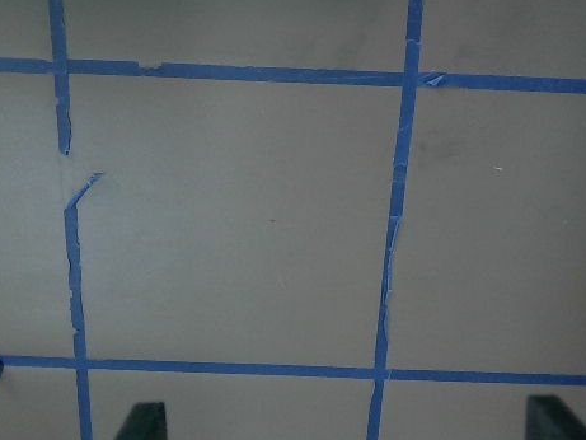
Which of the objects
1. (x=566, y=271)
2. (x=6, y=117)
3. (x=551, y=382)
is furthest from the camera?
(x=551, y=382)

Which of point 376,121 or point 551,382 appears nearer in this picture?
point 376,121

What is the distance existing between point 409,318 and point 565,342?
127 mm

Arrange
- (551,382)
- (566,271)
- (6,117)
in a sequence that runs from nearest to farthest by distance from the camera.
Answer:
(6,117) → (566,271) → (551,382)

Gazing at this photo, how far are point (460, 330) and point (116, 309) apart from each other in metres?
0.27

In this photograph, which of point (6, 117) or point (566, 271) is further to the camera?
point (566, 271)

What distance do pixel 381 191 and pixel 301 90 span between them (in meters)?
0.09

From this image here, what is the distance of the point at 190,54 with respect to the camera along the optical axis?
39.9cm

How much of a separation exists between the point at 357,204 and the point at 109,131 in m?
0.18

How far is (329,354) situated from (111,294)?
17.8cm

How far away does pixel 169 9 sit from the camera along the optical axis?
0.39 metres

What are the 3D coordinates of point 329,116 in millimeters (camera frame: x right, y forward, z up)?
(26, 413, 73)

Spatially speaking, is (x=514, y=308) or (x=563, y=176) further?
(x=514, y=308)

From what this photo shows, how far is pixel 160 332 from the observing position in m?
0.47

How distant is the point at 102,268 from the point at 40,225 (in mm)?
55

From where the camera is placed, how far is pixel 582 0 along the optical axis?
1.269ft

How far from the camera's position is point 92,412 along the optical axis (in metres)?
0.50

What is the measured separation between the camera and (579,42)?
15.58 inches

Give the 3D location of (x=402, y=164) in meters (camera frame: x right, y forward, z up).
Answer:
(0.079, 0.425, 0.040)

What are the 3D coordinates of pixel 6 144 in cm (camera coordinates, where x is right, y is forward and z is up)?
(-20.4, 42.1, 5.4)

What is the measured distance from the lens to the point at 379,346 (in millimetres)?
475

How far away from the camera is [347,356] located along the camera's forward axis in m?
0.48

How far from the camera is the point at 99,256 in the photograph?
0.45 meters
